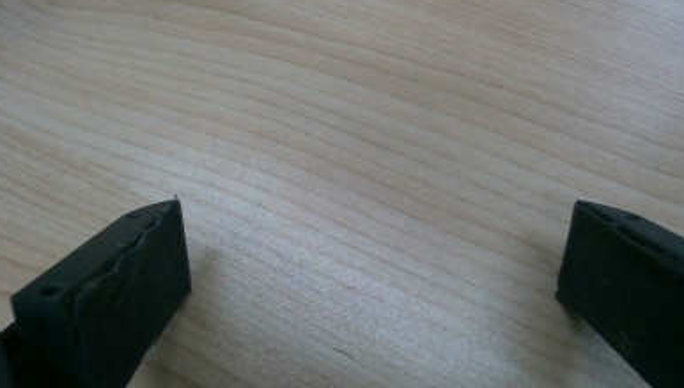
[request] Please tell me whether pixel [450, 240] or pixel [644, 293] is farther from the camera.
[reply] Pixel [450, 240]
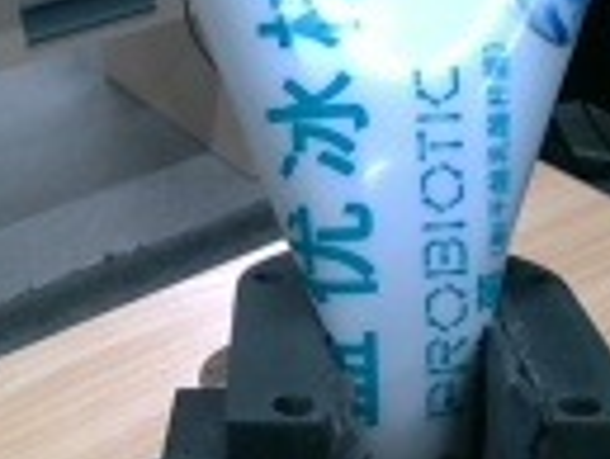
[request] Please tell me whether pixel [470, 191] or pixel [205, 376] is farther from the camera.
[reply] Pixel [205, 376]
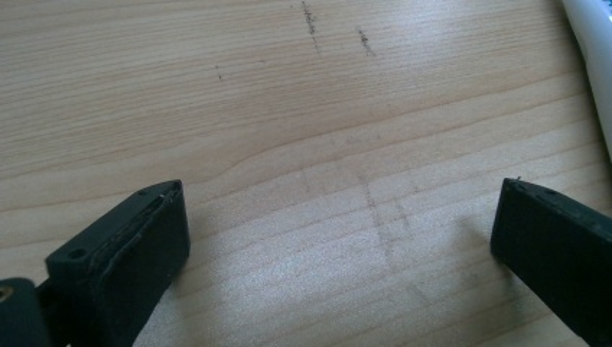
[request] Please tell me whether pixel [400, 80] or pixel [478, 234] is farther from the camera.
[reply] Pixel [400, 80]
